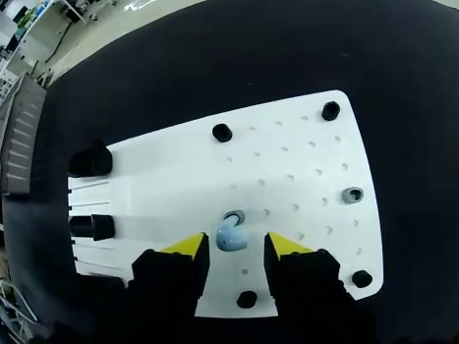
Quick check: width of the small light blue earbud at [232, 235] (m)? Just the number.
0.016
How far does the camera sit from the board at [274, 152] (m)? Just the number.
0.146
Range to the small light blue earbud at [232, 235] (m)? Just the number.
0.108
